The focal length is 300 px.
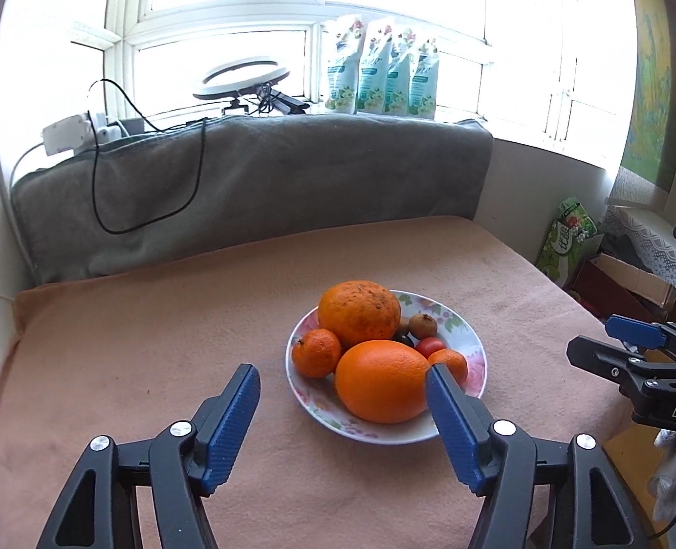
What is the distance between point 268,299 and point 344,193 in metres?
0.199

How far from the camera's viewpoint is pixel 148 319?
1.023 ft

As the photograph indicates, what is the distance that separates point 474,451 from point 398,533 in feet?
0.497

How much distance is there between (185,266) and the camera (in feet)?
1.298

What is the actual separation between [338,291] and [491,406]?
0.177m

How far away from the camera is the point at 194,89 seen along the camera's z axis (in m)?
0.540

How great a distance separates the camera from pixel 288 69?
1.850 feet

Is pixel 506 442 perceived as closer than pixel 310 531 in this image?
Yes

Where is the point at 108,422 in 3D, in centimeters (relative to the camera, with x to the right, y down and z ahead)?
(-21.8, 13.5, 19.6)

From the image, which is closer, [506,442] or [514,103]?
[506,442]

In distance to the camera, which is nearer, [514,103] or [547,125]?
[514,103]

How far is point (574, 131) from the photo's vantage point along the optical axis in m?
1.359

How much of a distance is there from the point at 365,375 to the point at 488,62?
164.3 centimetres

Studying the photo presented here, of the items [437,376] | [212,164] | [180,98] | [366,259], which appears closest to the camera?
[437,376]

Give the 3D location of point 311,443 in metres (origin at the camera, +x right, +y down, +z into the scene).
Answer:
(-0.021, 0.131, 0.207)

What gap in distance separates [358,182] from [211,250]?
0.781 feet

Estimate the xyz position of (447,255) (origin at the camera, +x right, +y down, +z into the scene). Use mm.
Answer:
(170, -31, 448)

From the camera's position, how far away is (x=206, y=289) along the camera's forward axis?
0.363 metres

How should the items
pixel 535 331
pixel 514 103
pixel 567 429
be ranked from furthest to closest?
pixel 514 103, pixel 535 331, pixel 567 429

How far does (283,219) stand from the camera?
0.419 m

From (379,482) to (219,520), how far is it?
0.121 metres

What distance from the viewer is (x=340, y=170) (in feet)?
1.366

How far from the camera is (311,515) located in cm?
15.8
